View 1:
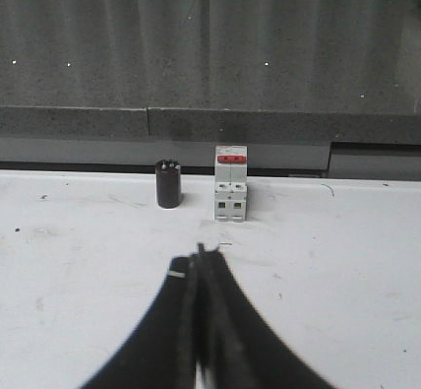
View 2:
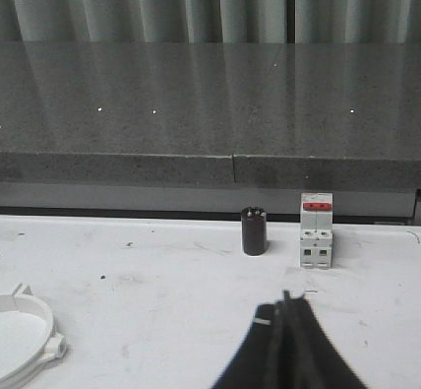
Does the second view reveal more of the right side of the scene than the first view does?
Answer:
no
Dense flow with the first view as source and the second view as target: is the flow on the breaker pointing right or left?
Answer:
right
